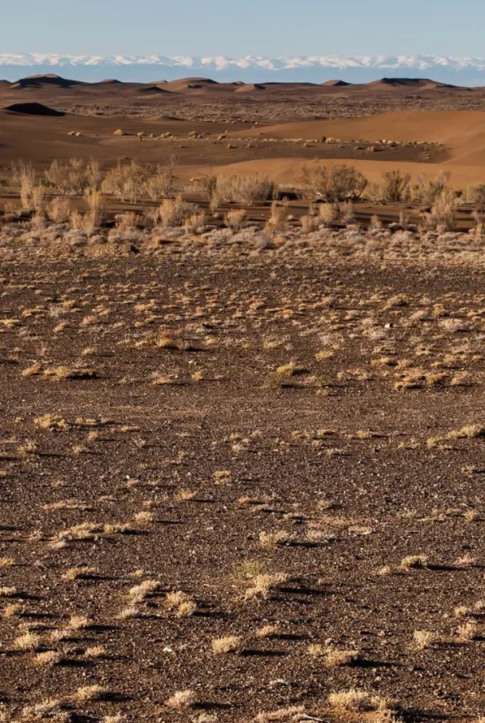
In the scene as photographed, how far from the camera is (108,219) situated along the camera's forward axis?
54419mm

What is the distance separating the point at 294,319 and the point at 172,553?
17.4 metres

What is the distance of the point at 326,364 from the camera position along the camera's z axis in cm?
2359

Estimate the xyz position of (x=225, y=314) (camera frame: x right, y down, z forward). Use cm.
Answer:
(-42, -115, 2929)

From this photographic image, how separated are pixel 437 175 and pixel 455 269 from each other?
130 ft

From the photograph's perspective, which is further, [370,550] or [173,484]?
[173,484]

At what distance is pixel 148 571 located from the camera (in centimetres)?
1113

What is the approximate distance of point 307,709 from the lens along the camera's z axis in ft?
26.4

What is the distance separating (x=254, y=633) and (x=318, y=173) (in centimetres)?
6134

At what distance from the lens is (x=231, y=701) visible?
8191 mm

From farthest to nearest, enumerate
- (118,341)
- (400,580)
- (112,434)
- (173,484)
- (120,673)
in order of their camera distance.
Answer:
1. (118,341)
2. (112,434)
3. (173,484)
4. (400,580)
5. (120,673)

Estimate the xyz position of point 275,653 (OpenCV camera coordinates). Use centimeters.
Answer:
(25, 219, 910)

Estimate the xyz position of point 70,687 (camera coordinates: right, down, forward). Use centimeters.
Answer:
(-119, 226, 839)

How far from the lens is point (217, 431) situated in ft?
58.8

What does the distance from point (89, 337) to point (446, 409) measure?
9416 millimetres

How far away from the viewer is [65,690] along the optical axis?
8.33 meters

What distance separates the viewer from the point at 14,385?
21432 millimetres

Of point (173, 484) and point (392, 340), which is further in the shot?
point (392, 340)

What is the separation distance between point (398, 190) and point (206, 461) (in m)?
54.7

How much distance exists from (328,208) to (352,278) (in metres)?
20.7

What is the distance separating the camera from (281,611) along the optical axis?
10.1 m

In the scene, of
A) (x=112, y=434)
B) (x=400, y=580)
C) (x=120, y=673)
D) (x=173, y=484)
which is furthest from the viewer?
(x=112, y=434)

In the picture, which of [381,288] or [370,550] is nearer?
[370,550]
